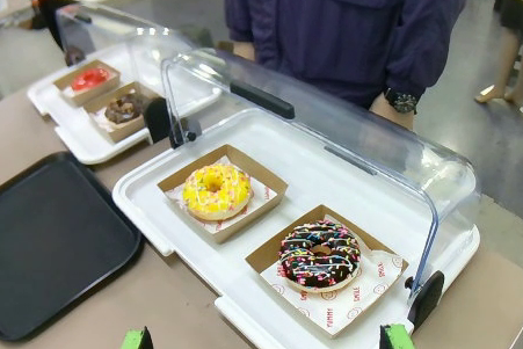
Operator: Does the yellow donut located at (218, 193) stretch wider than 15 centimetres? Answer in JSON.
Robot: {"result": false}
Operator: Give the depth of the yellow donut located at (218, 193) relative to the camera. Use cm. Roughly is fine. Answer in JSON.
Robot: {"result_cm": 55}
